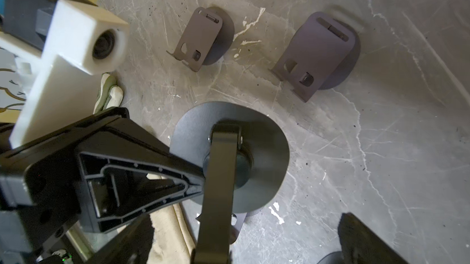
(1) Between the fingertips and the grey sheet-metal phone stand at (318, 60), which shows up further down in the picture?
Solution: the fingertips
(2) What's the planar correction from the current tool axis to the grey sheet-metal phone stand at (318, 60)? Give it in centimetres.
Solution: right 8.4; up 4.4
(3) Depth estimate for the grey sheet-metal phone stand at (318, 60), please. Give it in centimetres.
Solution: 21.5
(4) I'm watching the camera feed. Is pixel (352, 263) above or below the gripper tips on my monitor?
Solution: below
